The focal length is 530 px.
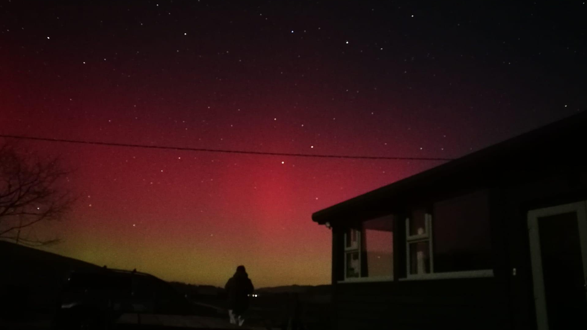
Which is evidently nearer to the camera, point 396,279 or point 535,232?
point 535,232

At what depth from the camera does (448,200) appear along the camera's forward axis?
29.8 feet

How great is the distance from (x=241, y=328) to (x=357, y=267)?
645 centimetres

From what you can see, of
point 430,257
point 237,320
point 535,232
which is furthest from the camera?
point 237,320

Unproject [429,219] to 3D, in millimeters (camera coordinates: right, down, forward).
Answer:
(2438, 984, 9461)

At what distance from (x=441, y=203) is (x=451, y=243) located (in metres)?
1.18

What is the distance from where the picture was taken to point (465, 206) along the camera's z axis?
9734 millimetres

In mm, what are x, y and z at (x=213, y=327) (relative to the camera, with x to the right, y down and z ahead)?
(-886, 1806, 5855)

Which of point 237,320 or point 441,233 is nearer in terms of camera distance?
point 441,233

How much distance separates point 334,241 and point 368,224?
153cm

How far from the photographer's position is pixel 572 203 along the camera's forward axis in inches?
250

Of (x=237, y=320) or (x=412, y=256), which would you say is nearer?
(x=412, y=256)

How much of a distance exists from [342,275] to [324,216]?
58.1 inches

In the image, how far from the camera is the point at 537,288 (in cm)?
669

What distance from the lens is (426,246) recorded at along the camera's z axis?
985cm

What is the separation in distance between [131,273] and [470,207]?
29.2 feet

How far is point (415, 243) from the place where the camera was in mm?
10078

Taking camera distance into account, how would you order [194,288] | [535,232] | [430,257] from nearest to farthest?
[535,232], [430,257], [194,288]

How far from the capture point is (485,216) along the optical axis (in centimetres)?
971

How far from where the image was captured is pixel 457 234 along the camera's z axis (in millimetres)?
10242

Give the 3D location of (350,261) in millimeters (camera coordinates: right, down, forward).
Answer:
(1361, 2320, 12609)

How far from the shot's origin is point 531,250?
686cm

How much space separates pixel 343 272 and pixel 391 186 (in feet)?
12.7
